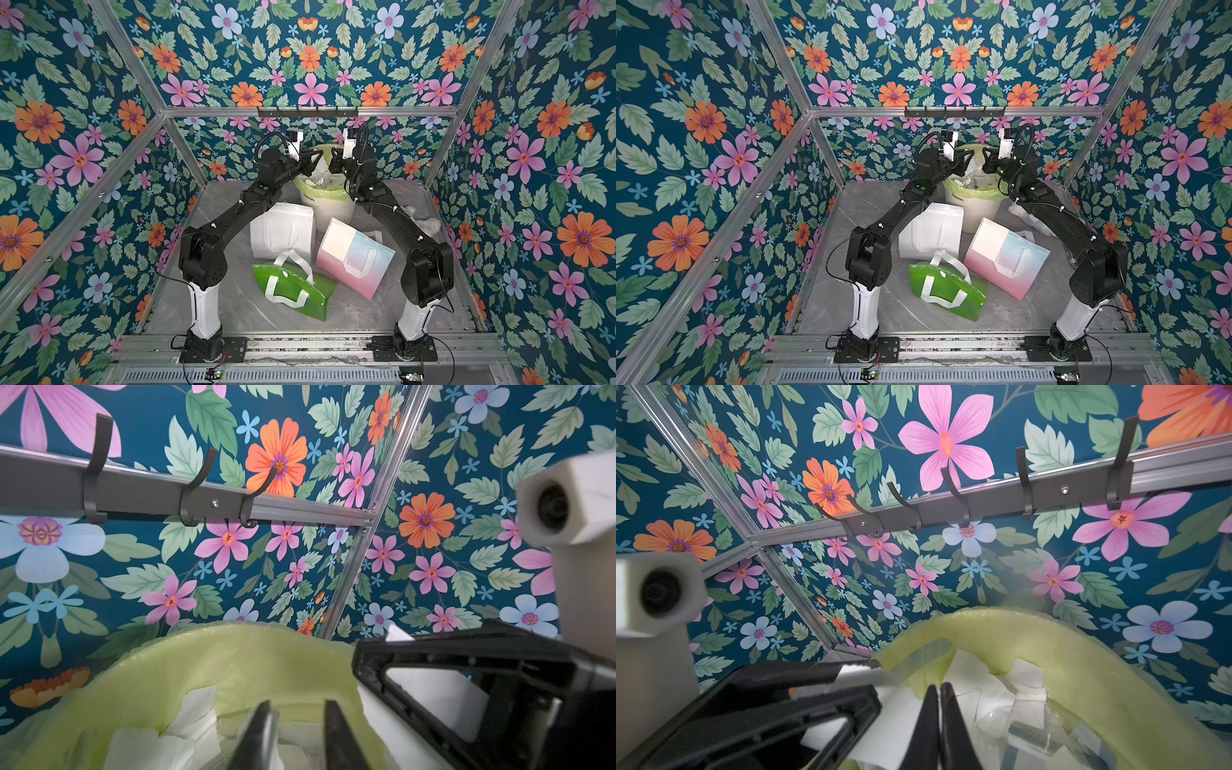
- range to the green liner near x=227, y=656: 26 cm
- the torn sheet near x=431, y=695 distance from viewpoint: 11 cm
- Euclidean point x=535, y=441–the torn sheet near x=431, y=695: 59 cm
- far object point x=391, y=666 vs point x=290, y=556: point x=290, y=556
- distance point x=387, y=422 to point x=304, y=537: 31 cm
- point x=331, y=725 camera distance: 8 cm
- real distance point x=290, y=556 to the green liner near x=227, y=656: 27 cm
